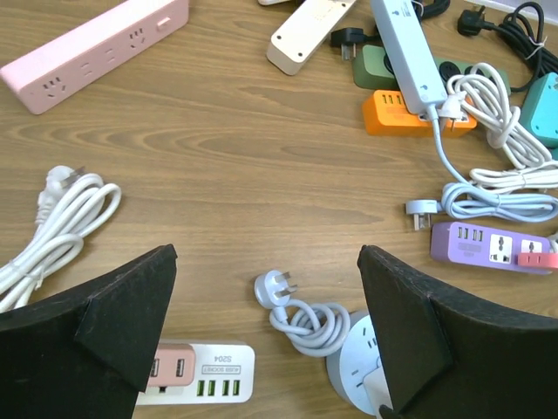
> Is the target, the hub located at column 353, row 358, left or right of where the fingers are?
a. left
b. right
b. right
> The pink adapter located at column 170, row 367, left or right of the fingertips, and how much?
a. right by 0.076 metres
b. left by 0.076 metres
b. left by 0.076 metres
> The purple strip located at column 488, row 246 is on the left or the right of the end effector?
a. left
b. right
b. right
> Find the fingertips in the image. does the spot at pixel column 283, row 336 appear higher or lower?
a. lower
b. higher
a. lower
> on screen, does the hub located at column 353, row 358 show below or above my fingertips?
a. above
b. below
b. below
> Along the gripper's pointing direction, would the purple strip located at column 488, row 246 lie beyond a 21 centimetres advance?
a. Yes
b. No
b. No
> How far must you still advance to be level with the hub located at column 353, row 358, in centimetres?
1.9 centimetres
